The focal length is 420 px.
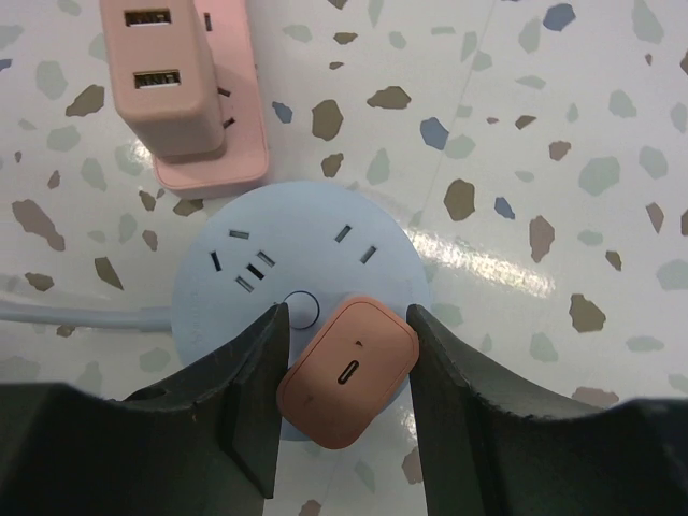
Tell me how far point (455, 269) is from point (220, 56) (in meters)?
0.132

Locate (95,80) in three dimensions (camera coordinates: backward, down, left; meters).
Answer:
(-0.193, -0.085, 0.119)

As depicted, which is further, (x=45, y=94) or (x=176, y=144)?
(x=45, y=94)

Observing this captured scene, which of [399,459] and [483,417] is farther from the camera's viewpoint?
[399,459]

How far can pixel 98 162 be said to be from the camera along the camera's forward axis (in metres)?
0.192

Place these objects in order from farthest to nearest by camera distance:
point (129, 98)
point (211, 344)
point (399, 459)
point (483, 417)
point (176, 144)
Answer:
point (399, 459)
point (211, 344)
point (176, 144)
point (129, 98)
point (483, 417)

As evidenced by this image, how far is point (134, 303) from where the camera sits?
190 millimetres

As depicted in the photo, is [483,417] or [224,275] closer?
[483,417]

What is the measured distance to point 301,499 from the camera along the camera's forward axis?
0.615 feet

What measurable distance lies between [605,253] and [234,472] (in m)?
0.184

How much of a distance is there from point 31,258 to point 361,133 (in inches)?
6.33

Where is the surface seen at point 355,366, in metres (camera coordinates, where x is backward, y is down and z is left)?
(-0.128, 0.031, -0.001)

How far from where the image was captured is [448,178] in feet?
0.633

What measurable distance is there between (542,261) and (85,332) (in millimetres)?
210

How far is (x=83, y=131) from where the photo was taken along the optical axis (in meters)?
0.192

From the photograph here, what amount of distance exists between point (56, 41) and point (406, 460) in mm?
250

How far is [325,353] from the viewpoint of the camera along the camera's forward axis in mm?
127

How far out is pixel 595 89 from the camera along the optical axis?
19.5cm

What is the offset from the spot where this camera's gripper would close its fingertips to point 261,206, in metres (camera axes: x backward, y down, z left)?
(-0.019, -0.041, 0.035)

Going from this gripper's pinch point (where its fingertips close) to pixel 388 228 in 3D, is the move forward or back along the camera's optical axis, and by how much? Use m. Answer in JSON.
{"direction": "forward", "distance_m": 0.018}

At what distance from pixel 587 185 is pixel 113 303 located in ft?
0.732

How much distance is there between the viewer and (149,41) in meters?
0.118

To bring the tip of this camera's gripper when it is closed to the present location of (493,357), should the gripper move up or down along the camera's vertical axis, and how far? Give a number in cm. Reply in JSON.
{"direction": "down", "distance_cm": 2.4}

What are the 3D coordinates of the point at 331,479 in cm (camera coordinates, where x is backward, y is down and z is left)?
(-18.8, 9.6, 0.9)

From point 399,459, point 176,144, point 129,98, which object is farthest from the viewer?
point 399,459

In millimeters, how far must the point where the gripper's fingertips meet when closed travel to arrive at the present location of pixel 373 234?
36

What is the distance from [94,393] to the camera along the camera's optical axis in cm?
18.8
